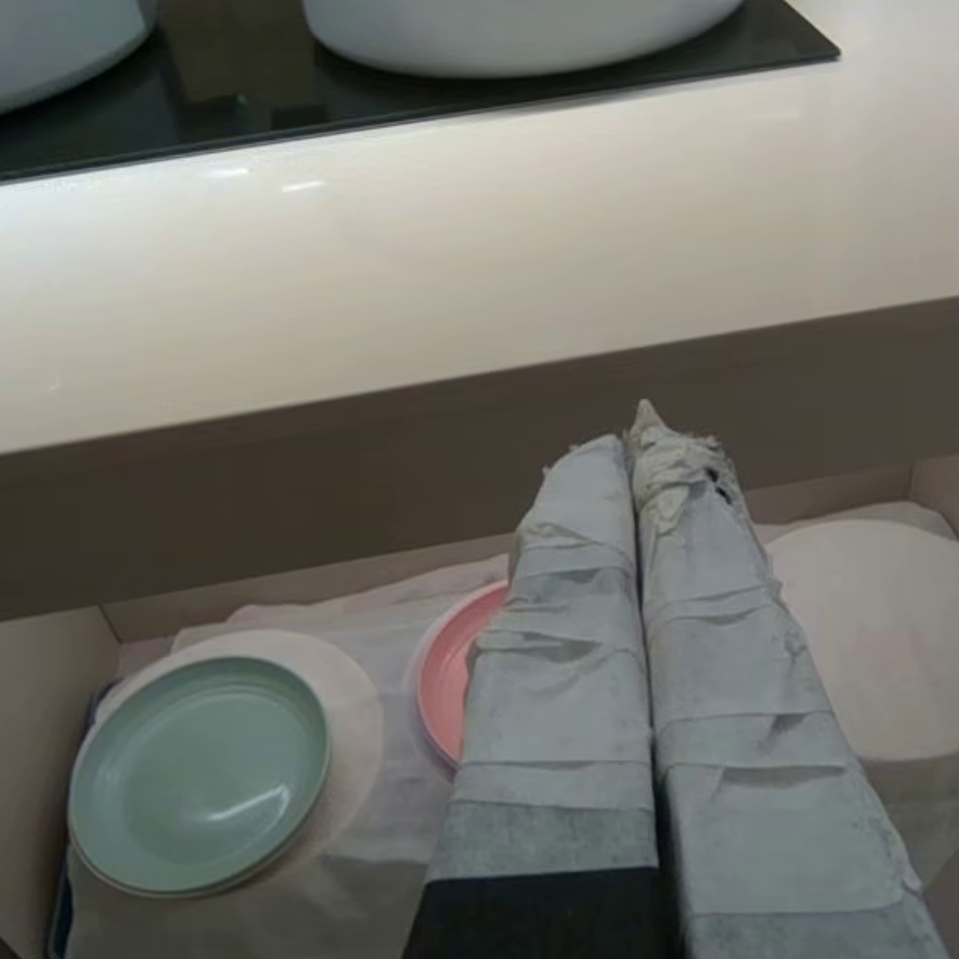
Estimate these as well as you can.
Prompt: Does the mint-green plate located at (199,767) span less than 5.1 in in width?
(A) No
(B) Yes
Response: (A)

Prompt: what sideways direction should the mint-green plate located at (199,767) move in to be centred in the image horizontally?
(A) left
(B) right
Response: (B)

